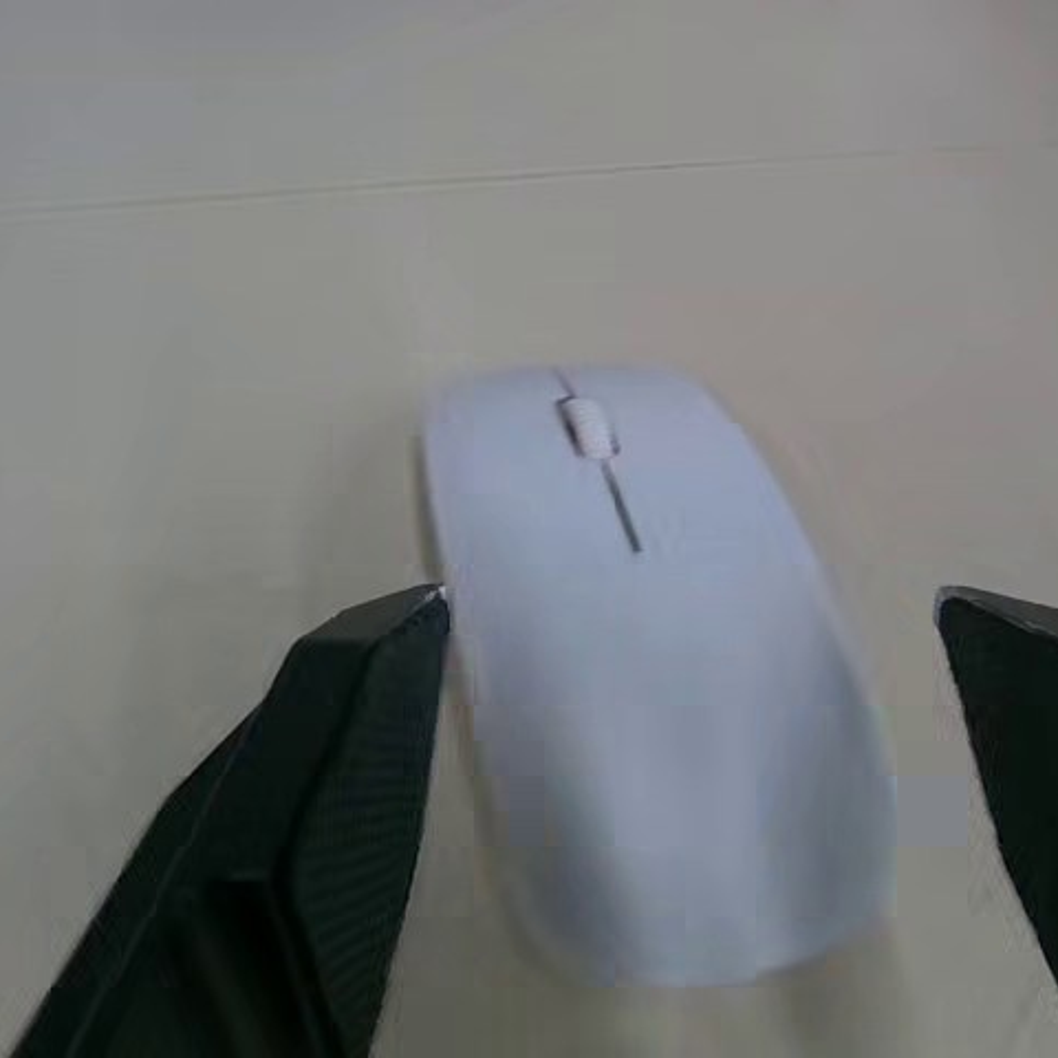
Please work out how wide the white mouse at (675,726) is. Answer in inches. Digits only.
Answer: 2.1
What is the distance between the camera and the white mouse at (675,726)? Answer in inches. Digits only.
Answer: 4.5
